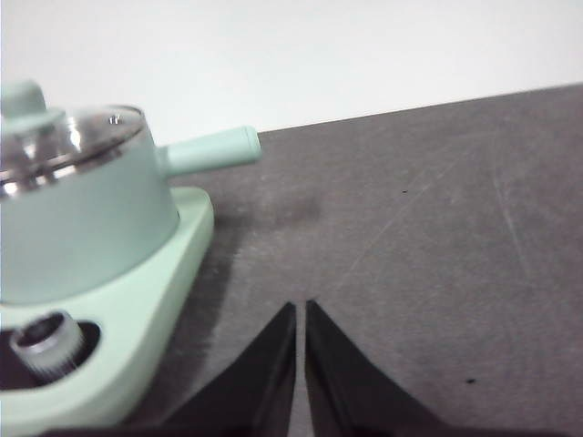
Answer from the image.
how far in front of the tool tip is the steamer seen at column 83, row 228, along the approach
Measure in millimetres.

150

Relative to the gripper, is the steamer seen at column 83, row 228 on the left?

yes

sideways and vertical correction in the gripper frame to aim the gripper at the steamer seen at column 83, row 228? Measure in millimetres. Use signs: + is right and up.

-145, -35

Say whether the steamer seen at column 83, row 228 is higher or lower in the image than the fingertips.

higher

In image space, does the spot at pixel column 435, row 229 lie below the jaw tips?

no

